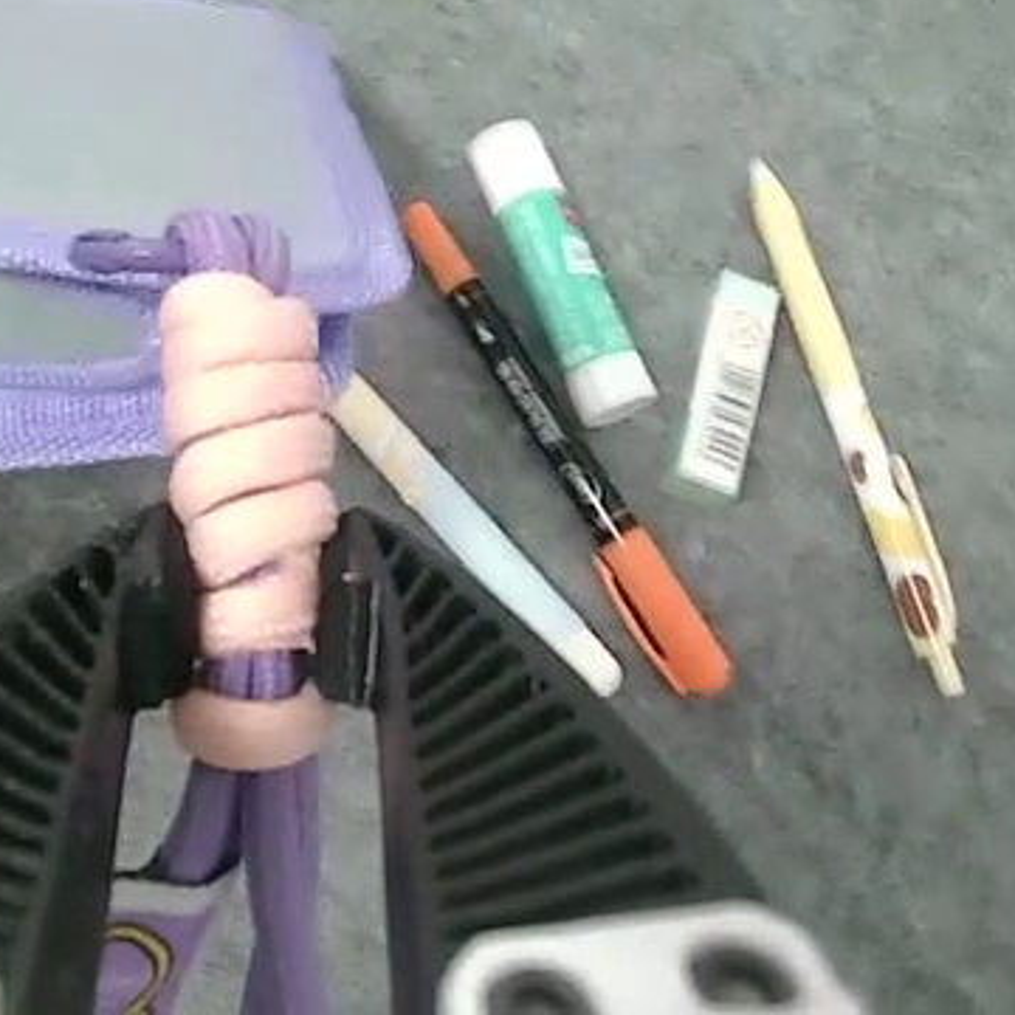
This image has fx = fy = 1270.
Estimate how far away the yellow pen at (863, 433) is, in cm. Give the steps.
True size: about 14.5 cm
Edge pixels: (764, 162), (959, 694)
Size in pixels = sqrt((959 - 764)^2 + (694 - 162)^2) = 567 px
Distance = focal length * true size / size in pixels = 1270 * 14.5 / 567 = 32.5 cm
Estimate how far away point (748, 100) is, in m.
0.369
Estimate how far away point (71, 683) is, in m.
0.104
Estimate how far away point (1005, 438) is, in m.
0.338
